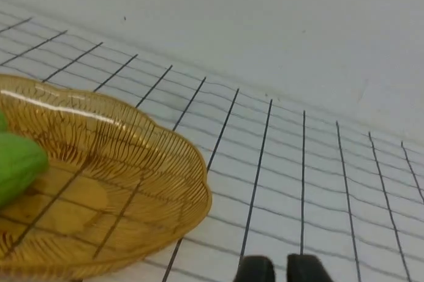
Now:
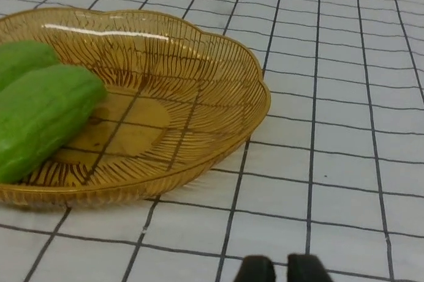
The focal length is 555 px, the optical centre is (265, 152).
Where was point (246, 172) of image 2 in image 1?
[174, 268]
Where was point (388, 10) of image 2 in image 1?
[329, 133]
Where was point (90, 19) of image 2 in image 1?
[47, 93]
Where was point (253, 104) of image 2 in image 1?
[193, 202]
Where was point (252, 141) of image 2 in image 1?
[185, 238]
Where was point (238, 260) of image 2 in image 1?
out of view
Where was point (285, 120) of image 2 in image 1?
[220, 222]
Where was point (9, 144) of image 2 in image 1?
out of view
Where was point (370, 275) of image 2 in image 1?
out of view
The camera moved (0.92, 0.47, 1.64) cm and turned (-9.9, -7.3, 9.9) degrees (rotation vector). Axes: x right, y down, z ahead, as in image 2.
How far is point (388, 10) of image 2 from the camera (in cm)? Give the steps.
In image 1: (329, 133)
Lens distortion: small
Corrected for the turn = (329, 133) rotated by (9.9, 7.3, -9.9) degrees = (391, 17)
Disparity in y = 17 - 10 = 7 px, too small to triangulate
Depth ≈ 69.0 cm
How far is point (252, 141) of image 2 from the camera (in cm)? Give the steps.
In image 1: (185, 238)
Lens distortion: small
Corrected for the turn = (185, 238) rotated by (9.9, 7.3, -9.9) degrees = (264, 148)
Disparity in x = 264 - 252 = 12 px
Pixels from centre = 264 - 265 = -1 px
Depth = (focal length · move right - pixels from centre · move ahead) / disparity = (555 · 0.92 - (-1) · 1.64) / 12 = (510.6 - (-1.64)) / 12 = 512.24 / 12 = 42.7 cm
